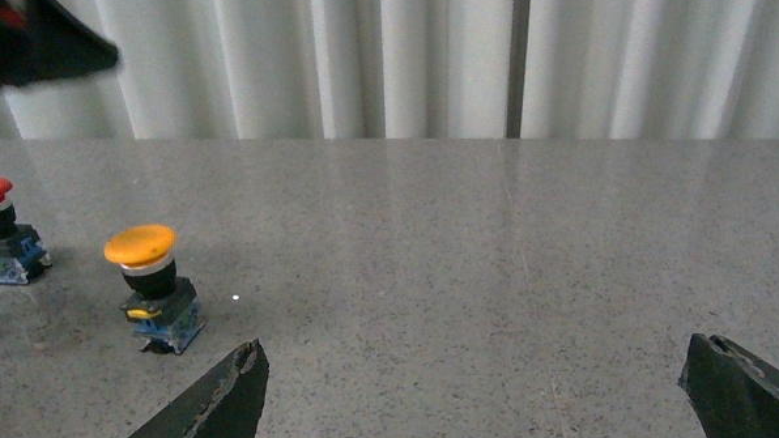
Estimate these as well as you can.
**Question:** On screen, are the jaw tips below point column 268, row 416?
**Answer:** no

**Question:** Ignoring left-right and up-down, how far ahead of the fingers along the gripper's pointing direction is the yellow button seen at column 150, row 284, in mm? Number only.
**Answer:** 174

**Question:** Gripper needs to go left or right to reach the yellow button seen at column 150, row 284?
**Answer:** left

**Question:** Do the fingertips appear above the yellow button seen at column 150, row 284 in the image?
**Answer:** no

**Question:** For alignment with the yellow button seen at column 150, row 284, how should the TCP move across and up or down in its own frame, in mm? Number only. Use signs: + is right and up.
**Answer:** -166, -107

